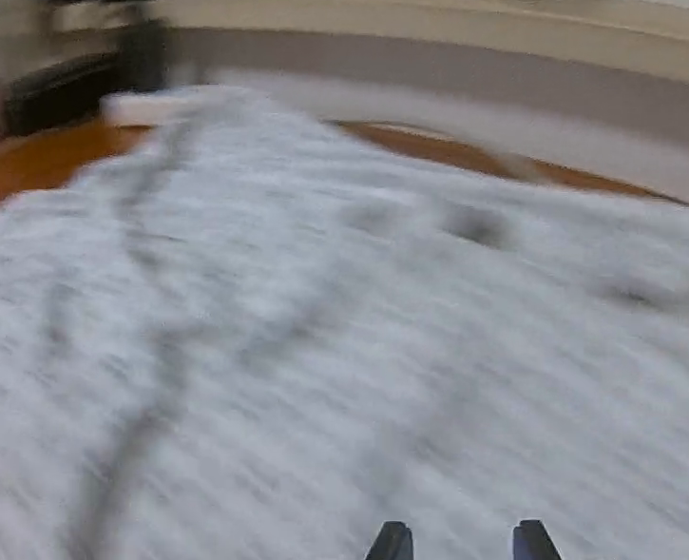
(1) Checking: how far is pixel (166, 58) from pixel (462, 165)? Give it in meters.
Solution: 0.333 m
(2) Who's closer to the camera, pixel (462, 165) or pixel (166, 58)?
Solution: pixel (462, 165)
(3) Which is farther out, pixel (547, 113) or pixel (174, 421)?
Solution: pixel (547, 113)
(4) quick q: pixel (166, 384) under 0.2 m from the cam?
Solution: no
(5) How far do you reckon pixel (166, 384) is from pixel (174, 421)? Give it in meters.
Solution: 0.023 m
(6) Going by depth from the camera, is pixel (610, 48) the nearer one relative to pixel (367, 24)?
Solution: yes
